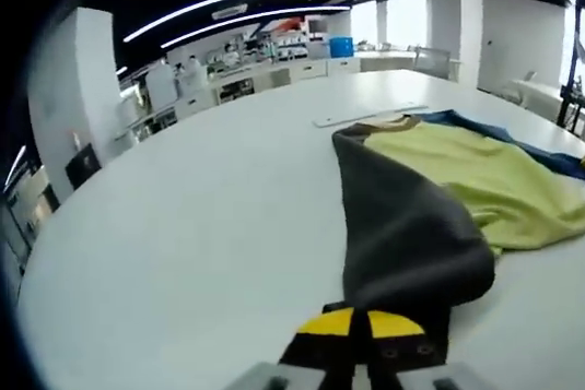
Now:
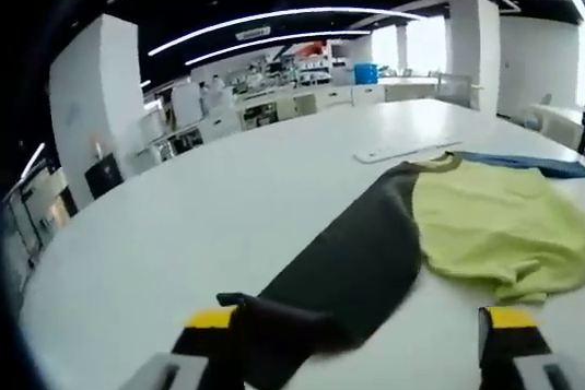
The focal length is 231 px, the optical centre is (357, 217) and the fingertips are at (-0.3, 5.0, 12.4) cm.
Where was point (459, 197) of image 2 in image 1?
[414, 155]
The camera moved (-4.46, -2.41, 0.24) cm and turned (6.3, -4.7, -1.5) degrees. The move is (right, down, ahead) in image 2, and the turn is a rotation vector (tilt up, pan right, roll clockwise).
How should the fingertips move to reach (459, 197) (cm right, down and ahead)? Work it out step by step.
Match in image 1: (414, 155)
Lens distortion: too large to triangulate
Depth by eye ≈ 32.6 cm
Right of the camera ≈ 15.6 cm
Down from the camera ≈ -3.0 cm
From the fingertips = (right, down, depth) − fingertips = (15.6, -3.0, 32.6) − (-0.3, 5.0, 12.4) = (15.9, -8.0, 20.2) cm
Is that point where the fingertips would close? no
